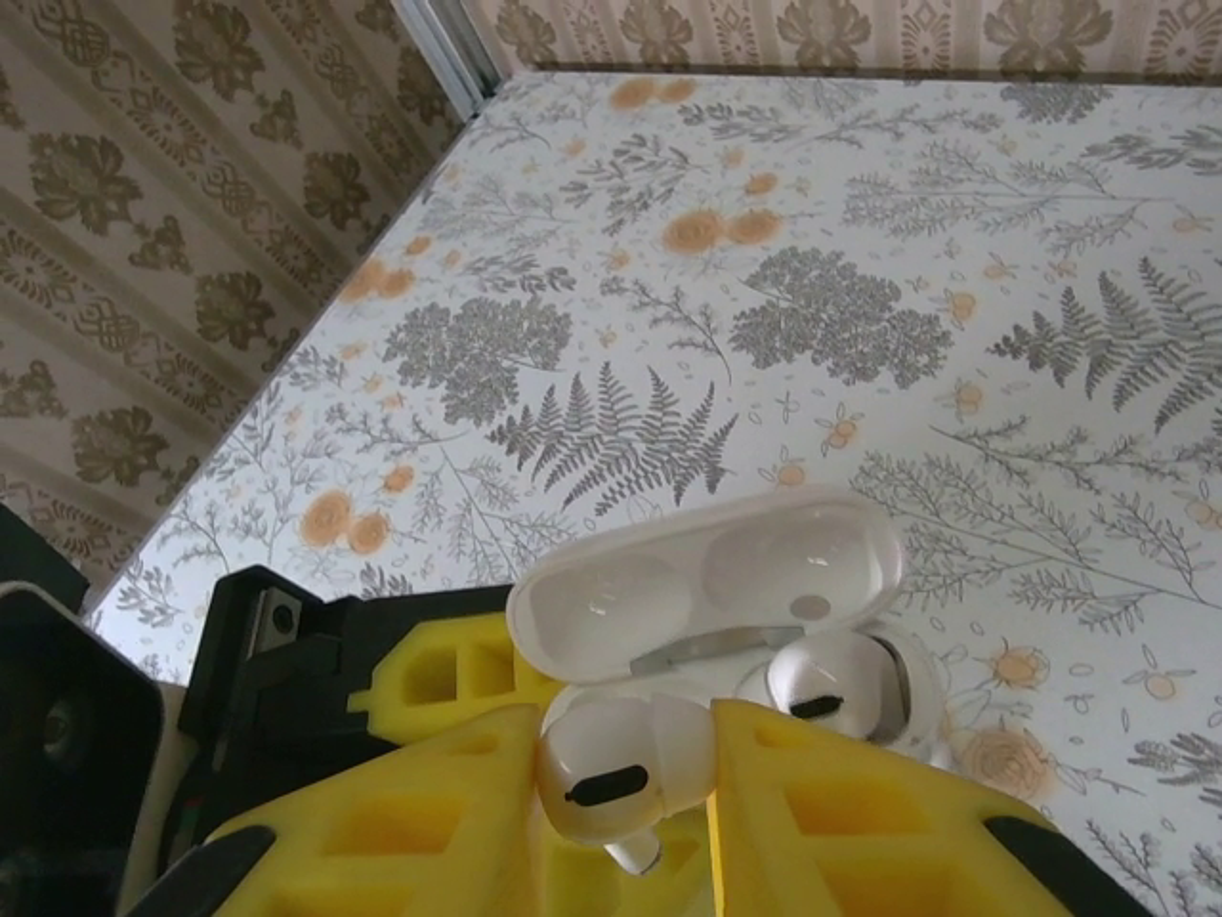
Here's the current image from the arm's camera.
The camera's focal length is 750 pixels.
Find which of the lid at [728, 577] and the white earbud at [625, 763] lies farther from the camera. The lid
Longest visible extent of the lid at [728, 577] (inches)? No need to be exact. 2 in
